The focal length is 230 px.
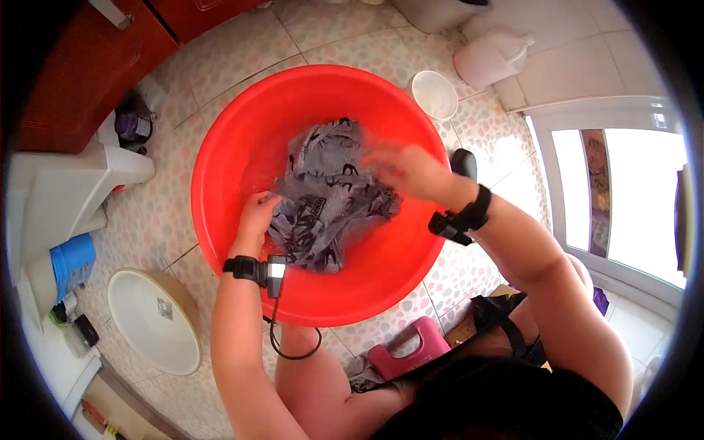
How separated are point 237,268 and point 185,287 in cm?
35.5

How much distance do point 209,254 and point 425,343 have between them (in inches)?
23.31

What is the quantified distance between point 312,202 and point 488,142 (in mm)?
607

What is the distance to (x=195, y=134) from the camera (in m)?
0.435

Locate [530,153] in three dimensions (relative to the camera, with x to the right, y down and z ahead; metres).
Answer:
(0.750, -0.278, 0.676)

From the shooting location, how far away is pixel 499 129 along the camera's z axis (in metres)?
0.621

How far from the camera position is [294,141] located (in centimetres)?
45.5

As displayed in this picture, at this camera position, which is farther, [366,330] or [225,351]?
[366,330]

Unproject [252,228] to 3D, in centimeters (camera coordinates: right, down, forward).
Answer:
(-15.7, 1.3, 34.0)

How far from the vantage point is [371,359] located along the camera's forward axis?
612mm

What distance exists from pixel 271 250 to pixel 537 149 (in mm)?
1076

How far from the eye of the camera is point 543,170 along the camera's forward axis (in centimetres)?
70.1

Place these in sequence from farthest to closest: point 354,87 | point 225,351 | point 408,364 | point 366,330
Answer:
point 366,330
point 408,364
point 354,87
point 225,351

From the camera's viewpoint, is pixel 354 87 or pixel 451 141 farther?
pixel 451 141

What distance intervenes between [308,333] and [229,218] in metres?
0.269

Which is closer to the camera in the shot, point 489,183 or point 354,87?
point 354,87

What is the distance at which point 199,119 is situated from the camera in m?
0.430

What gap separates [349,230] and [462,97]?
560mm

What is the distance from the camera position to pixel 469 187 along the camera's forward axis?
0.255 meters

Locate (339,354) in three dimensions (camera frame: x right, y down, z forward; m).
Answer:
(-0.030, 0.421, 0.619)

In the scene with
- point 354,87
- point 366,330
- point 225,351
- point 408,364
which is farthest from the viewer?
point 366,330

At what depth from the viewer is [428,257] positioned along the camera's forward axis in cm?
42.2

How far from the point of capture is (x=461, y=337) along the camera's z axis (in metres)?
0.626
